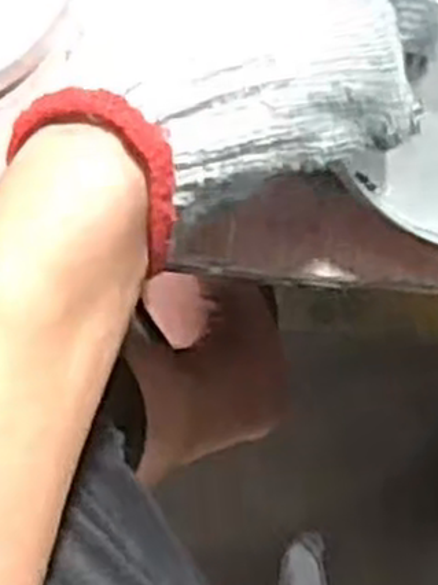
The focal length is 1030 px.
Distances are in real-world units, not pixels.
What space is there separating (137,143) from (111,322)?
0.167 feet

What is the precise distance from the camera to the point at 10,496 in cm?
25.8

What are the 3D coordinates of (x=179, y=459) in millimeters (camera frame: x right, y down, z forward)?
(-20, 82, 504)

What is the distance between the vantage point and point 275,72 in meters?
0.263

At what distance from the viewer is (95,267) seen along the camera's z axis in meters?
0.259

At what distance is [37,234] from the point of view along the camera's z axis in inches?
10.10

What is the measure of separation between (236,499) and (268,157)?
673mm

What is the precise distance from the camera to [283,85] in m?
0.264

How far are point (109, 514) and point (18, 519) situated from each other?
3.11 inches

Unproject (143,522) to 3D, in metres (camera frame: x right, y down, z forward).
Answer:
(-0.026, 0.080, 0.355)

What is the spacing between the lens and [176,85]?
0.841 feet

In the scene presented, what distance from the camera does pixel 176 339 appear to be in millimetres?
714

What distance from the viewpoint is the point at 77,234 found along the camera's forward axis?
0.255 metres

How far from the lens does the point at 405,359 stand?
3.354ft

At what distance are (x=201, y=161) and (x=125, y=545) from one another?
5.80 inches

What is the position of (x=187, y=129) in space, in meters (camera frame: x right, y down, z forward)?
(-0.008, -0.040, 0.256)
